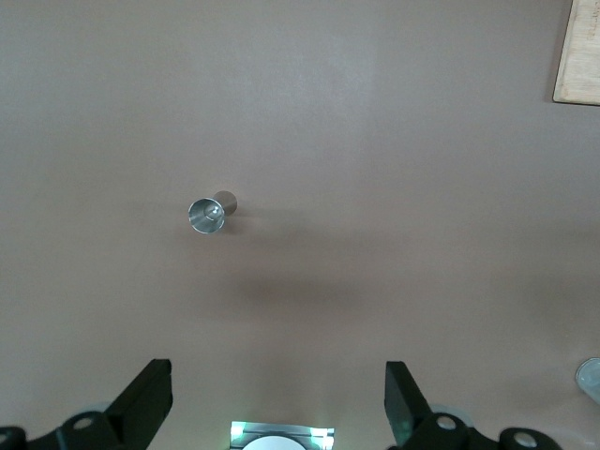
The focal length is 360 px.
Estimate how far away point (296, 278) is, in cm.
62.6
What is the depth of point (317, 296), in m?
0.634
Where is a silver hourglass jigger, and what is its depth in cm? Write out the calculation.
Position in the image: (207, 213)
Endpoints: (208, 198), (220, 228)
Size in pixels = √((220 − 208)² + (228 − 198)²) = 32 px
True size ≈ 4.5 cm
Depth = focal length × true size / size in pixels = 360 × 4.5 / 32 = 50.6 cm
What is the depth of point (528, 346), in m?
0.660
